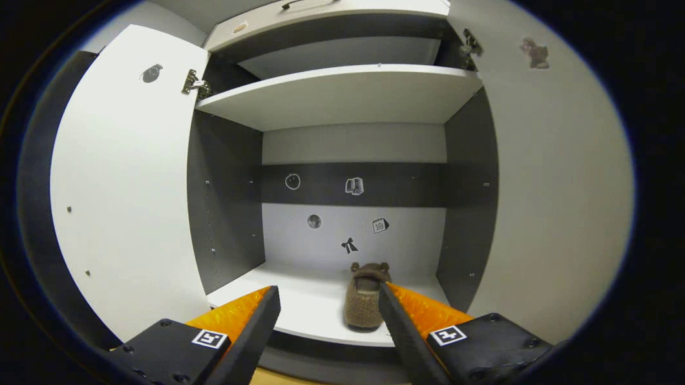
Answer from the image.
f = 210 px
Tell me the distance from the viewpoint to the surface at (355, 98). -> roughly 34.2cm
is the surface at (186, 169) more distant from the lens than the surface at (382, 260) -> nope
Depth to the surface at (450, 241), please. -> roughly 40.2cm
What's the range from the camera to the surface at (399, 313)? -> roughly 9.7cm
Estimate the true distance between the surface at (399, 313) and the surface at (450, 241). -> roughly 37.1cm
Tell me if the surface at (256, 84) is nearer to the camera than 10cm. -> nope
Find the distance between the surface at (494, 222) and the camera. -> roughly 22.7cm
Taking depth into account, what's the distance between the surface at (355, 98) and the surface at (186, 169)? -> roughly 33.8cm
